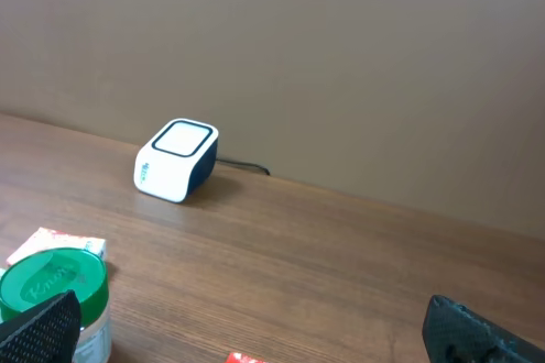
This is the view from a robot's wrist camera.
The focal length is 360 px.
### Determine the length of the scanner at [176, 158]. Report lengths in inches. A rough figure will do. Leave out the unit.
6

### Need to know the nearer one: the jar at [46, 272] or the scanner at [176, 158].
jar

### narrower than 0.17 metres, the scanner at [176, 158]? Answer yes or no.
yes

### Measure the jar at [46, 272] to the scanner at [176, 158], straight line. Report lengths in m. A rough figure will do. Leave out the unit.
0.29

